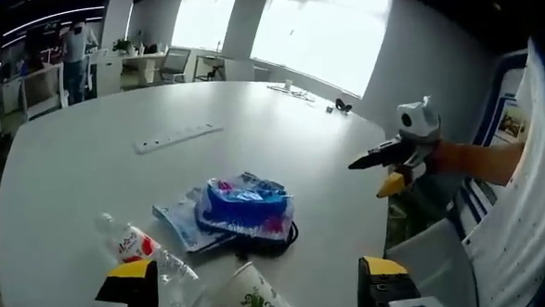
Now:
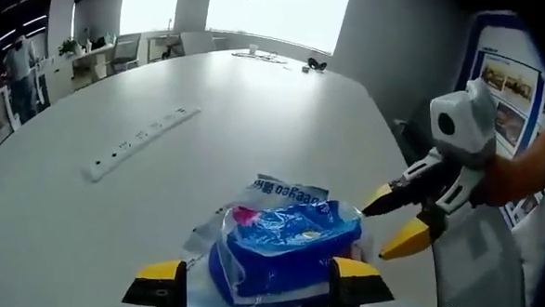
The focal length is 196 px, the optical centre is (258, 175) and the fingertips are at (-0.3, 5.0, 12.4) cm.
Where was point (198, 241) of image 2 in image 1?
[194, 194]
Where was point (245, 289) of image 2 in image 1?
[208, 216]
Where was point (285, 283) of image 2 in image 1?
[232, 220]
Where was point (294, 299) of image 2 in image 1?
[234, 230]
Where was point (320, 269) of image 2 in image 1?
[257, 220]
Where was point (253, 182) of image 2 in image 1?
[240, 175]
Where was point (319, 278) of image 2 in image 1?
[254, 224]
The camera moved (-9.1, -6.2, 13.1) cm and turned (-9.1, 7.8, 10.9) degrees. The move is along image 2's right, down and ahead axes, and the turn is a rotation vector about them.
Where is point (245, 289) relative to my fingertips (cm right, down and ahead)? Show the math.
In image 1: (208, 216)
Lens distortion: too large to triangulate
Depth by eye ≈ 14.1 cm
Right of the camera ≈ -1.0 cm
Down from the camera ≈ 9.3 cm
From the fingertips = (right, down, depth) - fingertips = (-1.0, 9.3, 14.1) - (-0.3, 5.0, 12.4) = (-0.7, 4.3, 1.7) cm
If I closed now, would that point be between the fingertips? no
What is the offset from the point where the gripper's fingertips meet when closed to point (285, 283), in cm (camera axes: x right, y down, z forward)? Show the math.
In image 1: (232, 220)
Lens distortion: too large to triangulate
Depth by eye ≈ 14.9 cm
Right of the camera ≈ 2.4 cm
Down from the camera ≈ 9.2 cm
From the fingertips = (right, down, depth) - fingertips = (2.4, 9.2, 14.9) - (-0.3, 5.0, 12.4) = (2.7, 4.2, 2.5) cm
If I closed now, would that point be between the fingertips? no
